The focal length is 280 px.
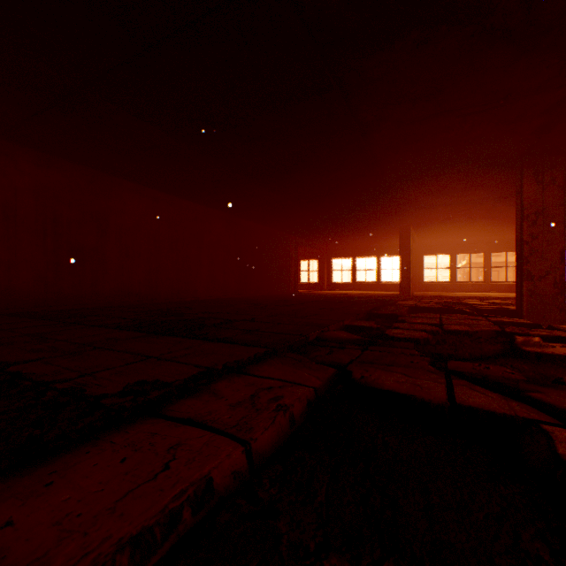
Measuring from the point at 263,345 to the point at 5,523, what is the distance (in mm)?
1580

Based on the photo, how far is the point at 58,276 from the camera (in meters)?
4.95

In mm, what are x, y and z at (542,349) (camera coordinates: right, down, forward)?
(2121, 546, 2312)

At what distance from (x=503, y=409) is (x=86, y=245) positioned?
6349 mm

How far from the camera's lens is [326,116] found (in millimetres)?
3709

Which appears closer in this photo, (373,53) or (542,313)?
(373,53)

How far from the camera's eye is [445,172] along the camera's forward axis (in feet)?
18.6

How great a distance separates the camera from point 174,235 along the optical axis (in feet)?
23.5

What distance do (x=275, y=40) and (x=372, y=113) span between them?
69.0 inches

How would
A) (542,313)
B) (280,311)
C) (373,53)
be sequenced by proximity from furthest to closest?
(542,313) → (280,311) → (373,53)

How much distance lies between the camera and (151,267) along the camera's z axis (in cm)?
657

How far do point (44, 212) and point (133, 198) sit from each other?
1739 mm

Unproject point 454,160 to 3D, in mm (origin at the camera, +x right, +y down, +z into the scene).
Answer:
(3085, -2208, 5102)

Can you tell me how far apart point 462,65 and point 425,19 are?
33.0 inches

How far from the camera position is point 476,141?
4422mm

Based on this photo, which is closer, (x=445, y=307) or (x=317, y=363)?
(x=317, y=363)

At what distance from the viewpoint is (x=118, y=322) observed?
3.33 metres

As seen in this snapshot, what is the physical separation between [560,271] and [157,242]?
7.99m

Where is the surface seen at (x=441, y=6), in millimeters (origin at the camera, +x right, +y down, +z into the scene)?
(1254, -2184, 2236)

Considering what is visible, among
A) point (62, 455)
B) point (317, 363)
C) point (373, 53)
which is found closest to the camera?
point (62, 455)

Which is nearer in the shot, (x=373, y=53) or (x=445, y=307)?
(x=373, y=53)

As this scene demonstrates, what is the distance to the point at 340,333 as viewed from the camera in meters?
2.77

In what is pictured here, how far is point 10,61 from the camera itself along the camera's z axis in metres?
2.79
